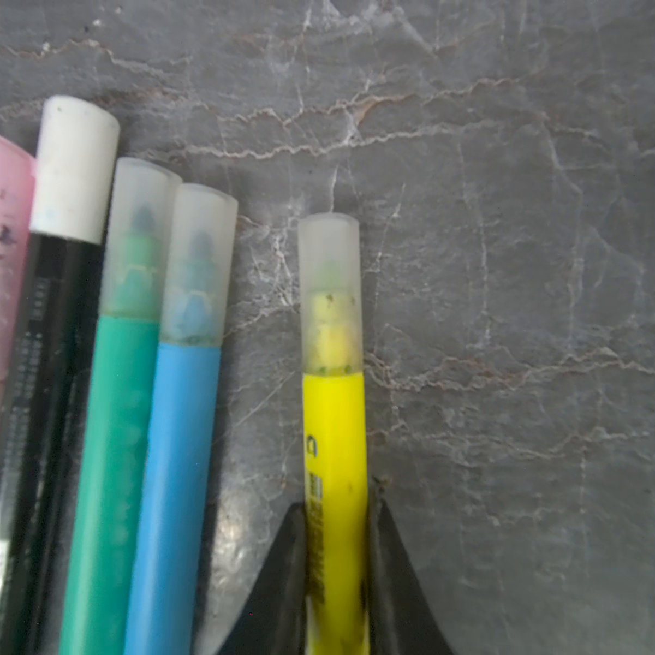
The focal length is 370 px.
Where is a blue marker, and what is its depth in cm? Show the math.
Location: (175, 454)
Opposite edges: (150, 418), (213, 424)
Size in pixels = √((213 − 150)² + (424 − 418)²) = 63 px
True size ≈ 1.4 cm
Depth = focal length × true size ÷ size in pixels = 370 × 1.4 ÷ 63 = 8.2 cm
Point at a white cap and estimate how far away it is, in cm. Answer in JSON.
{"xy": [75, 170], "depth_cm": 8.9}
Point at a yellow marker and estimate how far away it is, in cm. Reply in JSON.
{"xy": [335, 430], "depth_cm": 8.3}
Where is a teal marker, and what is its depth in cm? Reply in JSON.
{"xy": [117, 425], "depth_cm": 8.8}
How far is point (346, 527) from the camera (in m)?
0.08
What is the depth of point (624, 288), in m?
0.10
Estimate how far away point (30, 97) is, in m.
0.10
